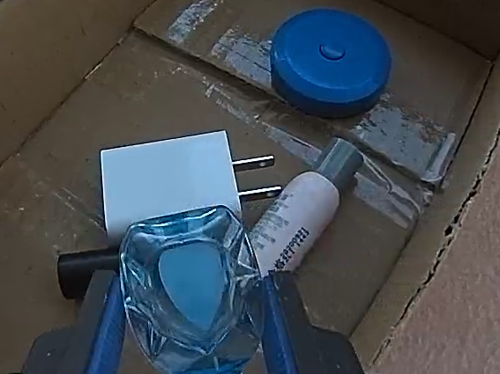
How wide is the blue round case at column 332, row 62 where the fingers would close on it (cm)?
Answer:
4.9 cm
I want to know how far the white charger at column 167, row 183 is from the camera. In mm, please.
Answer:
184 mm
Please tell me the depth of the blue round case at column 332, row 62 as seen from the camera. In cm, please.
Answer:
20.8 cm
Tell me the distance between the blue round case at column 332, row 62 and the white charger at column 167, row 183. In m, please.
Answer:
0.082 m
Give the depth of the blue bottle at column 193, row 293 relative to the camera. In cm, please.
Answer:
11.3 cm
